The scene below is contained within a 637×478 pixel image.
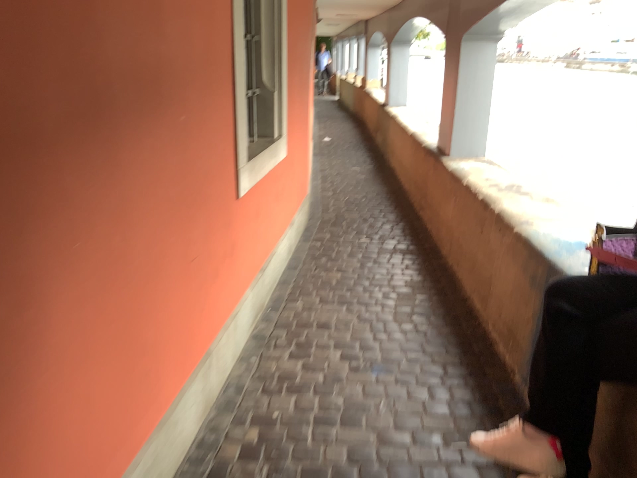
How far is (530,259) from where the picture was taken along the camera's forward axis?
7.18 feet

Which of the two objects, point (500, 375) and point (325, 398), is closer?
point (325, 398)

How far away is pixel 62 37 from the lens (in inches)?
41.1

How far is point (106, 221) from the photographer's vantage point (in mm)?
1279

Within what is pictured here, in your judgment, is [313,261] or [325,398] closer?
[325,398]

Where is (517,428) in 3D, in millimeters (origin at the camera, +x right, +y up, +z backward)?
(572, -528, -1489)

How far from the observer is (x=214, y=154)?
2.04m

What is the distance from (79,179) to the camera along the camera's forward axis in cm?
114

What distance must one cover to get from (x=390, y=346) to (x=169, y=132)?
1.57 m

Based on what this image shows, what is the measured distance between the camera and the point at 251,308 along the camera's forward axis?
277 cm

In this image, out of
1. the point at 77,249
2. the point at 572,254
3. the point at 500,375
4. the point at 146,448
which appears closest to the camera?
the point at 77,249

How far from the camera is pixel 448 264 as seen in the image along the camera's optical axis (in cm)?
350

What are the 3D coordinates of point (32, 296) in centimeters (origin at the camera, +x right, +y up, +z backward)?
(-53, -11, -100)

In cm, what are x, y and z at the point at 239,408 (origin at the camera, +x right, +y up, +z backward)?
(-30, -68, -214)

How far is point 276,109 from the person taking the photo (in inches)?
126

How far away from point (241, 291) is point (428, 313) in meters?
1.08

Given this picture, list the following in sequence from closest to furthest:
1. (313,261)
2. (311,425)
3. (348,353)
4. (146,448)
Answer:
(146,448)
(311,425)
(348,353)
(313,261)

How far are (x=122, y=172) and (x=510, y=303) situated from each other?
5.73 ft

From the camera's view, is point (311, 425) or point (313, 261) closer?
point (311, 425)

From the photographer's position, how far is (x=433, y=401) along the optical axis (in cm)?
222

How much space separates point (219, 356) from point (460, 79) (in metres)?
2.68

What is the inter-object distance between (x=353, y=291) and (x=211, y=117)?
161cm

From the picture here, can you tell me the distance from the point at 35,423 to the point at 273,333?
1.72m
